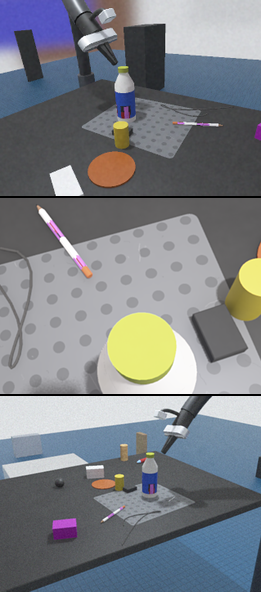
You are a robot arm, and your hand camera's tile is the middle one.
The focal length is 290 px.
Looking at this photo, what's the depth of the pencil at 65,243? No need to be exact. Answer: 35 cm
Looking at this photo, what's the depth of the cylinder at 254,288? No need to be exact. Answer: 25 cm
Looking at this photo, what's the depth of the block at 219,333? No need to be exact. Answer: 28 cm
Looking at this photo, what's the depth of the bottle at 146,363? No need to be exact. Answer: 12 cm
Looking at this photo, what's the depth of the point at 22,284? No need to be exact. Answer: 34 cm
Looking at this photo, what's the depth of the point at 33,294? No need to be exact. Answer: 33 cm
